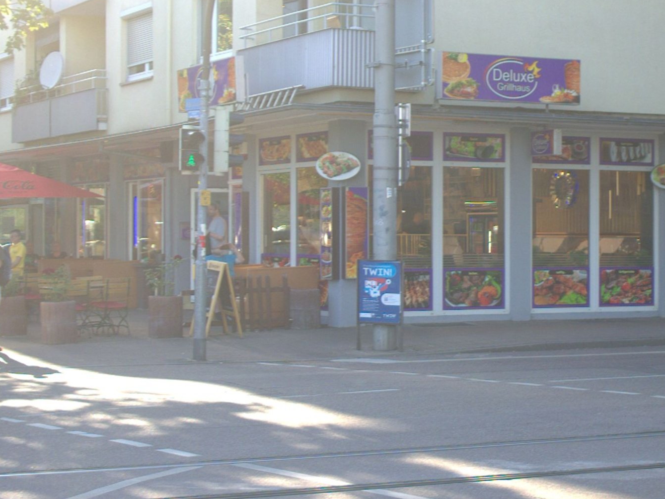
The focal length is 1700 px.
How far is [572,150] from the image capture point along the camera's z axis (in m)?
26.7

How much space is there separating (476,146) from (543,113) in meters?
1.28

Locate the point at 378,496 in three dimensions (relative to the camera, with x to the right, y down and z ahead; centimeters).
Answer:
(28, 150, 1039)

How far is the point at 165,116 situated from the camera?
33.5 meters

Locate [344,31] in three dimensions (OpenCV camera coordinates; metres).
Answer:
(0.19, -3.42, 26.88)

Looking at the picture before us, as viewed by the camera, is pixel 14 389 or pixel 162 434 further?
pixel 14 389

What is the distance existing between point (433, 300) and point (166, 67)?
9637 mm

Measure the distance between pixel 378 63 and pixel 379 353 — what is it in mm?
4830

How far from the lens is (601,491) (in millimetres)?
10487

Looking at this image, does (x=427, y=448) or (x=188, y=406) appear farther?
(x=188, y=406)

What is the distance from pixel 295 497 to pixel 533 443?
307 centimetres

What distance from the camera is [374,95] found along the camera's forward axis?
2616cm

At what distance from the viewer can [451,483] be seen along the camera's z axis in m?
10.9

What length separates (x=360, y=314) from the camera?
85.8 feet

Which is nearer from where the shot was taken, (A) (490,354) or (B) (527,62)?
(A) (490,354)

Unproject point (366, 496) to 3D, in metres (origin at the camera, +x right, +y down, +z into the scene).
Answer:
(0.21, 1.49, 10.32)

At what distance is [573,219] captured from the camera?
31671 millimetres

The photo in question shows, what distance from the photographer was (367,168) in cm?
2589

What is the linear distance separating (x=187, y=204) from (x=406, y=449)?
66.2 feet

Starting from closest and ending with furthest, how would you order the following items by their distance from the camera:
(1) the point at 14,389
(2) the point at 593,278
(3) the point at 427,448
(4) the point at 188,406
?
(3) the point at 427,448 < (4) the point at 188,406 < (1) the point at 14,389 < (2) the point at 593,278

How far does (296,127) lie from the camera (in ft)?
90.2

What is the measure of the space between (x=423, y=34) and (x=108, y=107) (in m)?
13.5

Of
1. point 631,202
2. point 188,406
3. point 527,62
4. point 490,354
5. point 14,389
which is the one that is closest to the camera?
point 188,406
